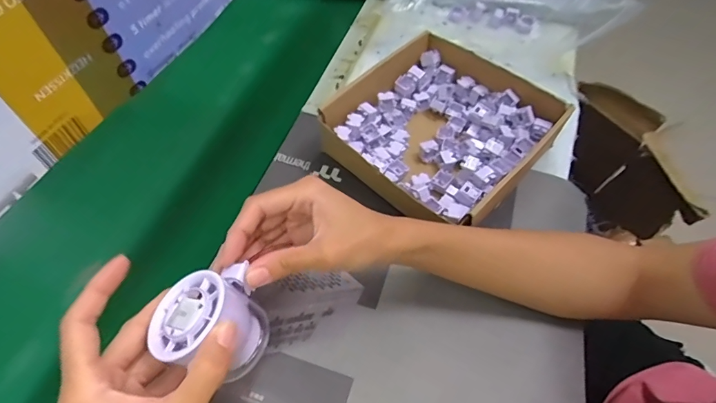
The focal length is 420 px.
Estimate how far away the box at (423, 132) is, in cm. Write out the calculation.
Endpoints: (367, 71), (516, 188)
Physical size ~ 21.7 cm
Size in pixels = sqrt((516 - 367)**2 + (188 - 71)**2) = 189 px
Depth = focal length * physical size / size in pixels = 420 * 21.7 / 189 = 48.2 cm
